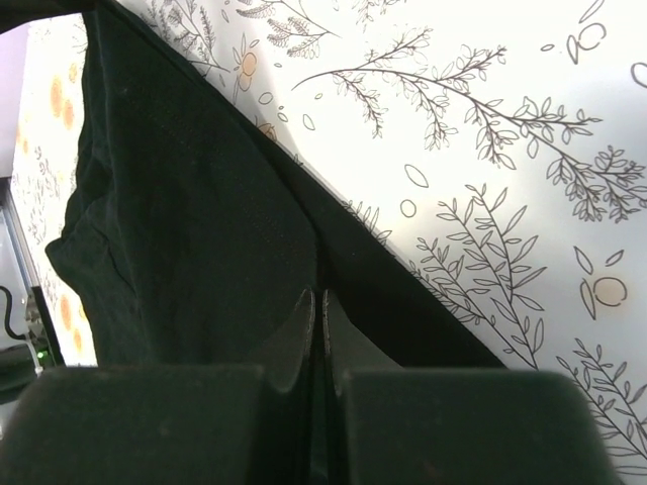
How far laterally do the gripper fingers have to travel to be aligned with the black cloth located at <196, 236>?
6.5 cm left
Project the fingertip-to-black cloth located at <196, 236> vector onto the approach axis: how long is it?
5.5 cm
